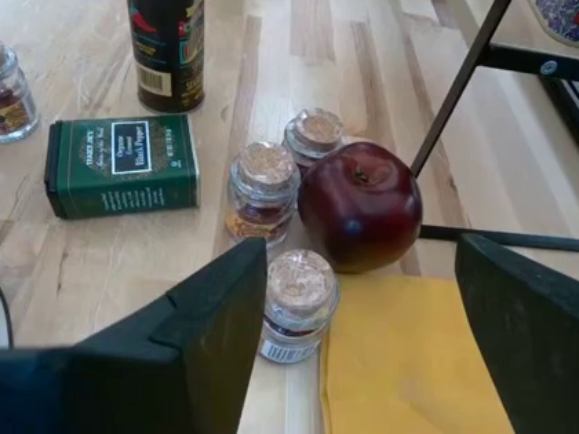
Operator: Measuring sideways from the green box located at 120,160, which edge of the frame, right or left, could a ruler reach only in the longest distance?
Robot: right
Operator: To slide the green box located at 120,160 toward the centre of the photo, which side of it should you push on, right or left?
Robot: left
